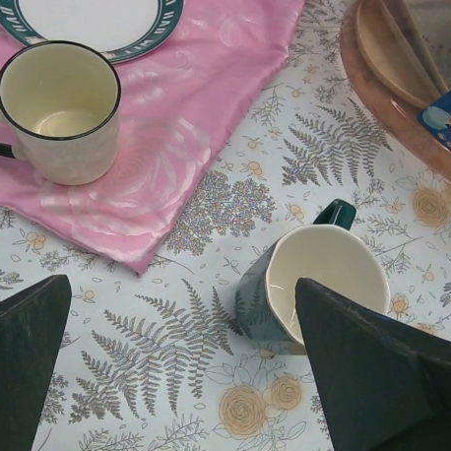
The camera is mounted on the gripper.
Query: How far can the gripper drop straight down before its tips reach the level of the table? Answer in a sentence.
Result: To bring its tips level with the table, the hand must descend 0.187m.
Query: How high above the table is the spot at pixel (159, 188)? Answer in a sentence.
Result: Relative to the table, the height of the spot at pixel (159, 188) is 0.016m.
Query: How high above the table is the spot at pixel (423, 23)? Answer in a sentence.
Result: Relative to the table, the height of the spot at pixel (423, 23) is 0.060m.
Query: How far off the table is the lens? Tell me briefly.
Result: The lens's height over the table is 0.334m.
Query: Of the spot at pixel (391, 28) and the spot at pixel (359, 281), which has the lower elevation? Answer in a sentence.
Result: Of the spot at pixel (391, 28) and the spot at pixel (359, 281), the spot at pixel (391, 28) is lower.
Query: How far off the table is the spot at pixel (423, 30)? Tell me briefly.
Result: The spot at pixel (423, 30) is 0.057m above the table.
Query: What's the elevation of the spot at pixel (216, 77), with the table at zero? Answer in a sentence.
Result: Relative to the table, the height of the spot at pixel (216, 77) is 0.015m.
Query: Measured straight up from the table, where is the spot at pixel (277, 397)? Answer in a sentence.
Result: Relative to the table, the height of the spot at pixel (277, 397) is 0.000m.
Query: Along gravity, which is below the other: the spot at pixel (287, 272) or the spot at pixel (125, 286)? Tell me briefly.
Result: The one that's lower is the spot at pixel (125, 286).
